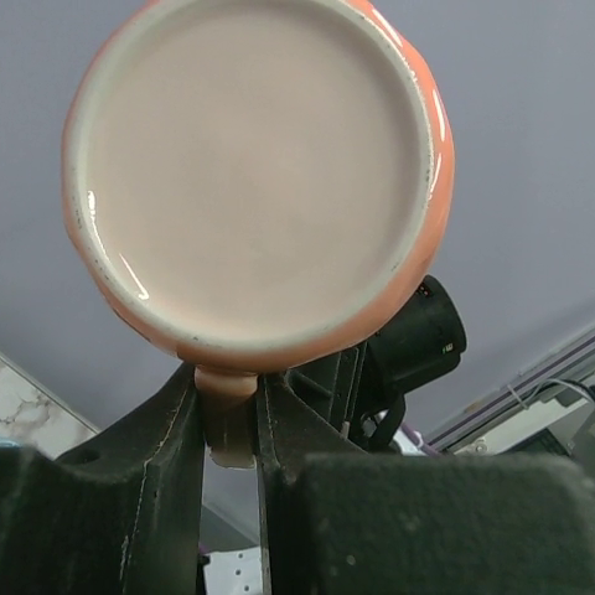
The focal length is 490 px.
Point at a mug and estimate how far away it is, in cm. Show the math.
Position in the image: (258, 160)
Endpoints: (96, 283), (420, 56)
Apparent span = √((420 − 96)² + (283 − 56)²) = 396 px
Actual span ≈ 7.7 cm
Distance = focal length × actual span ÷ apparent span = 490 × 7.7 ÷ 396 = 9.5 cm
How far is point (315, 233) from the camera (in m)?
0.09
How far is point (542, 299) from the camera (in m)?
0.69
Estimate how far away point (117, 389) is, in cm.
79.0
